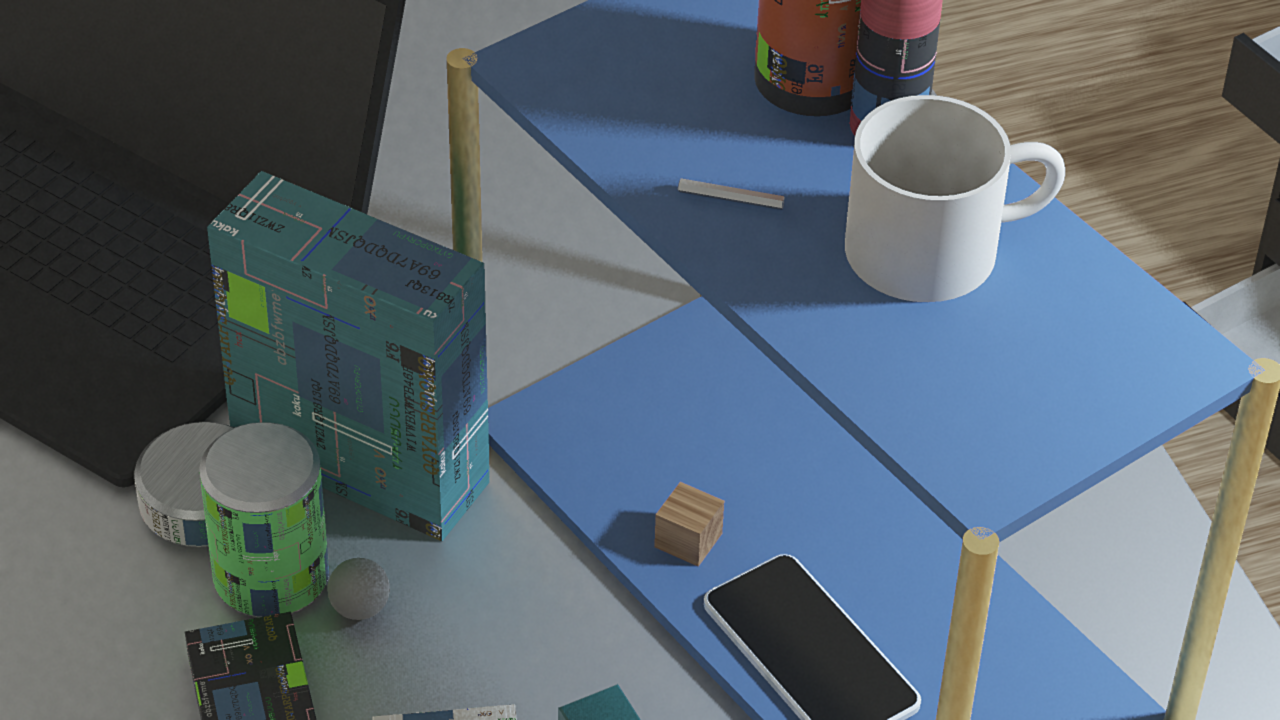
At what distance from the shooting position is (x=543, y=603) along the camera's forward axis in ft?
6.301

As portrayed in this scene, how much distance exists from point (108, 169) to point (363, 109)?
0.239 m

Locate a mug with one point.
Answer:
(934, 229)

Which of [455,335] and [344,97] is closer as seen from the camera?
[455,335]

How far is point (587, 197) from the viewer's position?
218.4 cm

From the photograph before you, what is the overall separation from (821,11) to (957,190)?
12.7 cm

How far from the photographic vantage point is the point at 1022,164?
11.114 ft

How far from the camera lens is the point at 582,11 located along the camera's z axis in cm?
182.3

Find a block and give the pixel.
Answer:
(689, 524)

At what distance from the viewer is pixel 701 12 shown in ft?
5.986

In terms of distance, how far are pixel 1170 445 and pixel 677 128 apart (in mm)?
1459

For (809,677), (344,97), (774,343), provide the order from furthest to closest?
(344,97), (809,677), (774,343)

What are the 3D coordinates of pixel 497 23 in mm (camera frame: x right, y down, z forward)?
(-110, -259, 2318)

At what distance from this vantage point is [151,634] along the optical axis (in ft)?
6.222

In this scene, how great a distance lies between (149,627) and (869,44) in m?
0.596

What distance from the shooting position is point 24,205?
7.048ft

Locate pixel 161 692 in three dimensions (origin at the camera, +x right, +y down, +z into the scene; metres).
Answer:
(-0.296, 0.206, 1.865)

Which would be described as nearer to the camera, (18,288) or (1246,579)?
(1246,579)

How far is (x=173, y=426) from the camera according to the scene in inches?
78.88
